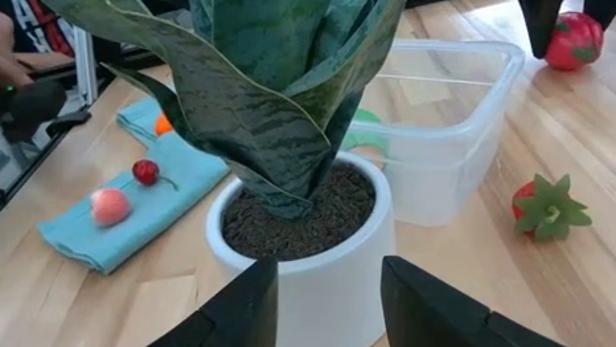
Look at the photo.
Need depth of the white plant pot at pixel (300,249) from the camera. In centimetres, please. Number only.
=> 20.2
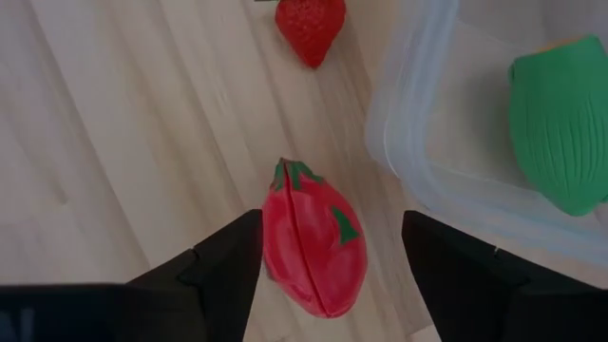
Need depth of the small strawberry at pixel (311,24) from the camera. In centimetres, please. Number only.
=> 13.4
